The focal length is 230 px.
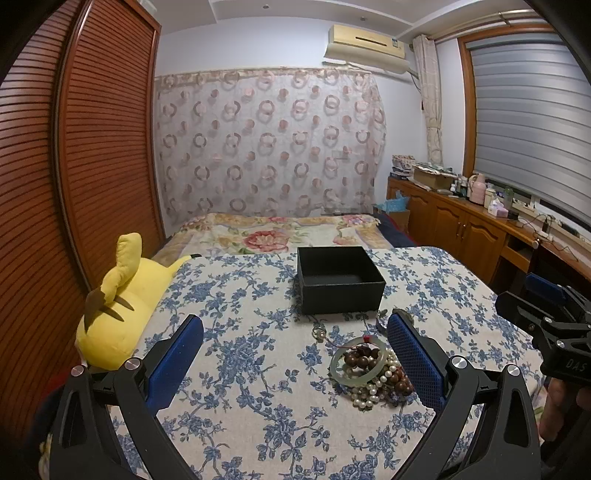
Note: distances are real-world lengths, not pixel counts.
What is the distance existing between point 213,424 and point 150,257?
3.568 ft

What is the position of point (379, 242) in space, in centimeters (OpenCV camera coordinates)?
(48.9, -5.2, 126.0)

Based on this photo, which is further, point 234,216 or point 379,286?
point 234,216

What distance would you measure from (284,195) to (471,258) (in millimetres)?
1756

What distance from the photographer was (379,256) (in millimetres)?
518

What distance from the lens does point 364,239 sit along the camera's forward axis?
1302 millimetres

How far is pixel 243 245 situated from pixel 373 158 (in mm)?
1692

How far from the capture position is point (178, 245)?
109.8cm

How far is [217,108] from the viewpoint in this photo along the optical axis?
1734 mm

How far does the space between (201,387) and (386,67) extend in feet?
9.076

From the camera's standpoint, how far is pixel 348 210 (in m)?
2.339

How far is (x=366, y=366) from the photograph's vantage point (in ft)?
0.736

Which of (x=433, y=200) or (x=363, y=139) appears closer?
(x=433, y=200)

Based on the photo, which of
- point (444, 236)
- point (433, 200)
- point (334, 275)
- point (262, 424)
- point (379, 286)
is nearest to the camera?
point (262, 424)

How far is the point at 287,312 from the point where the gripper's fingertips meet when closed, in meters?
0.229

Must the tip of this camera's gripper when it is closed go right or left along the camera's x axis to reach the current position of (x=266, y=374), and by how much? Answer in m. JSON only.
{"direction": "left", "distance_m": 0.034}

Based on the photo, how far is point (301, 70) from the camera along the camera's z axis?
1.670 m

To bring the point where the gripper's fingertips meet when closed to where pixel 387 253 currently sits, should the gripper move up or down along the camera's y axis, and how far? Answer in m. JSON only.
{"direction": "up", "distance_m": 0.029}

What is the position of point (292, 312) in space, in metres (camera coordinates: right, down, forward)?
(-0.004, 0.097, 0.350)

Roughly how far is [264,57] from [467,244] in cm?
237.0

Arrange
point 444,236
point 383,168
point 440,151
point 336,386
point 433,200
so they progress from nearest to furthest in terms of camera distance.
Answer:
point 336,386 < point 444,236 < point 433,200 < point 440,151 < point 383,168

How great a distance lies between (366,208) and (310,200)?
62.4 cm

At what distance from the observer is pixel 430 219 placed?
5.402ft

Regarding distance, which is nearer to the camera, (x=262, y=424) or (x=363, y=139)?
(x=262, y=424)

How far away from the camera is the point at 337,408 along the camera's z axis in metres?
0.202

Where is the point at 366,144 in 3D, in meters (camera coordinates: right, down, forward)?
(0.729, -1.086, 2.043)

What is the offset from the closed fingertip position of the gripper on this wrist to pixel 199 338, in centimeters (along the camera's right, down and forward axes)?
(-4.9, 1.0, -2.6)
